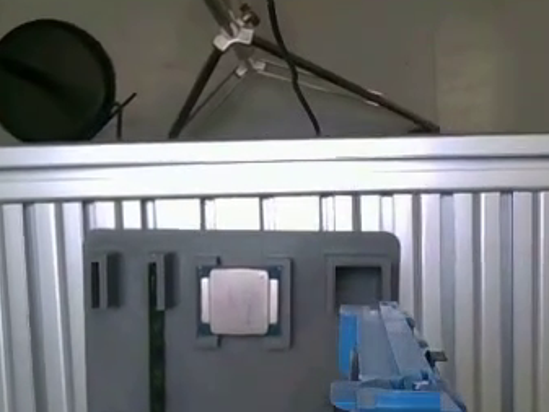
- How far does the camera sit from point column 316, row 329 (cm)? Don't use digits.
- Forty-one centimetres
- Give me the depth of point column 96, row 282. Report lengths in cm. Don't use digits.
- Forty-one centimetres
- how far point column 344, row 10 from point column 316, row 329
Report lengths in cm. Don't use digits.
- Ninety-three centimetres
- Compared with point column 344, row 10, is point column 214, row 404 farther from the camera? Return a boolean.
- False
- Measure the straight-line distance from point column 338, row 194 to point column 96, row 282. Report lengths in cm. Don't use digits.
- Sixteen centimetres
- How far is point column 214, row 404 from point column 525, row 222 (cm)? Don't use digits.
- Twenty-four centimetres
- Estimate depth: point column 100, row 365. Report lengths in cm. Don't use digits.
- Forty-three centimetres
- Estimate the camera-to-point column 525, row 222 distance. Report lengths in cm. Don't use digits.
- Forty-one centimetres
